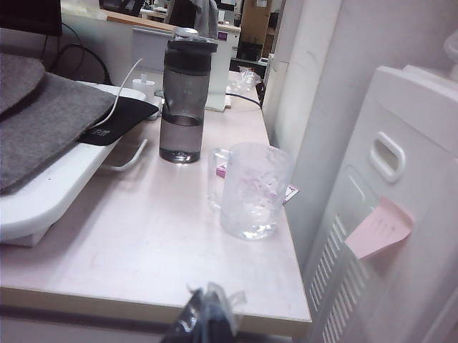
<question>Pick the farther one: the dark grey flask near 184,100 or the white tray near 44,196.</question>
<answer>dark grey flask</answer>
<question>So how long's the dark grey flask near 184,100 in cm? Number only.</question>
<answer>19.5</answer>
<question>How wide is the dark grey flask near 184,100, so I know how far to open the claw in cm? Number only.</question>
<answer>6.5</answer>
